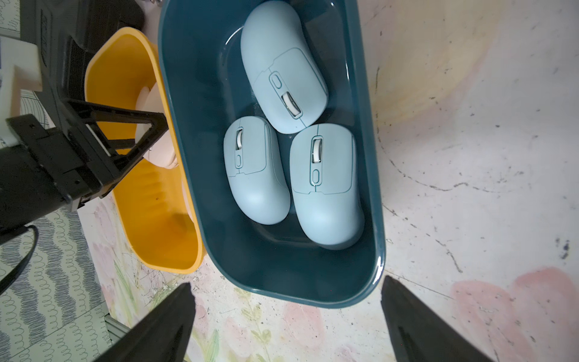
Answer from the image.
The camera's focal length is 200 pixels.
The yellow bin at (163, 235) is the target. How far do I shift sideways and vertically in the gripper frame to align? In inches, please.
You'd move 7.4in to the left and 4.8in down.
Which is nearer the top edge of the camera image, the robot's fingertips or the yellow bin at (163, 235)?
The yellow bin at (163, 235) is nearer the top of the camera image than the robot's fingertips.
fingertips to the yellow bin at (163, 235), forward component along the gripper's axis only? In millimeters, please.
Close to 175mm.
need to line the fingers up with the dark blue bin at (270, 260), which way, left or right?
The dark blue bin at (270, 260)? left.
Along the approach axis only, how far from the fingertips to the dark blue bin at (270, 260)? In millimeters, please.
Roughly 90mm ahead of the tips.
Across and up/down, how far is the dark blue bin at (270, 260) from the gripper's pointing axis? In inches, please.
You'd move 0.7in to the left and 3.1in down.
